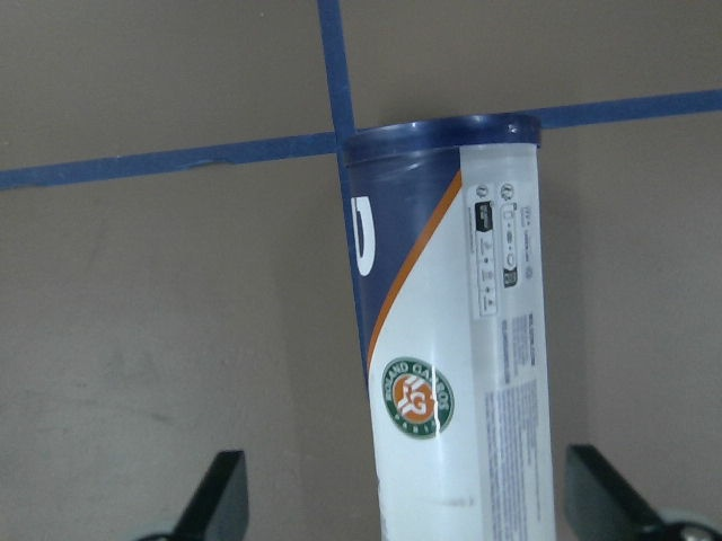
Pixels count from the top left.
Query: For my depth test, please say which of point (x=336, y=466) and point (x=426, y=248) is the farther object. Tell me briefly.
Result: Of point (x=336, y=466) and point (x=426, y=248), the more distant from the viewpoint is point (x=336, y=466).
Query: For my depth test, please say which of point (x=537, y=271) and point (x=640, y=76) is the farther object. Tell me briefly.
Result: Of point (x=537, y=271) and point (x=640, y=76), the more distant from the viewpoint is point (x=640, y=76).
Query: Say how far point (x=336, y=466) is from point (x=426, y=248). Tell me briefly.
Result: Measured point to point, point (x=336, y=466) and point (x=426, y=248) are 138 mm apart.
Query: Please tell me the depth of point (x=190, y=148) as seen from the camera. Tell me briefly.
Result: The range from the camera to point (x=190, y=148) is 247 mm.
